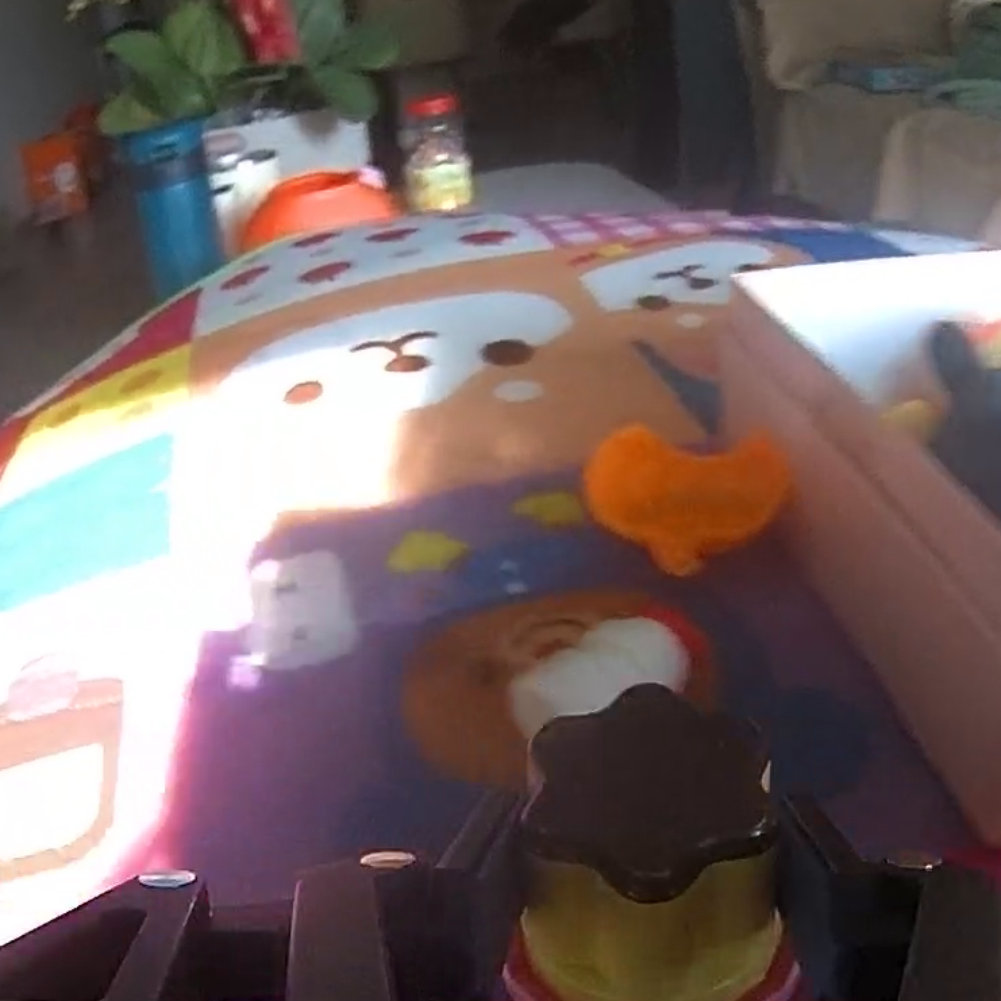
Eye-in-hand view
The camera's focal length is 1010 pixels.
What's the distance between the small white bottle at pixel (301, 612) and the orange toy at pixel (681, 492)?
=> 12.0 cm
Which has the larger distance to the camera, the pudding toy at pixel (647, 870) or the orange toy at pixel (681, 492)?
=> the orange toy
What's the camera depth reading for the small white bottle?
=> 29.4 cm
Longest visible extent of the orange toy at pixel (681, 492)?
=> 6.0 cm
